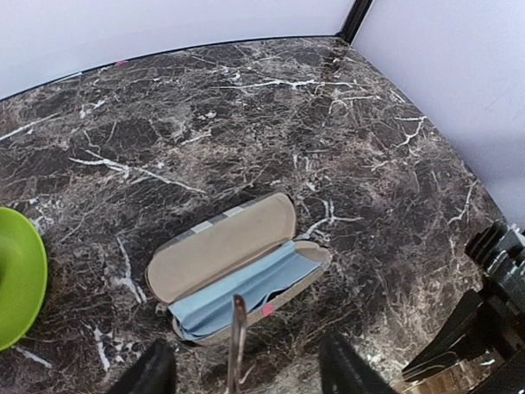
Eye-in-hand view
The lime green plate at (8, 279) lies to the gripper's left.
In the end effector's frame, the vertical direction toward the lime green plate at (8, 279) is down.
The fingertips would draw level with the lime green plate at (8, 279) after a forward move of 0.10 m.
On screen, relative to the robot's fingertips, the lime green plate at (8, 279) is higher.
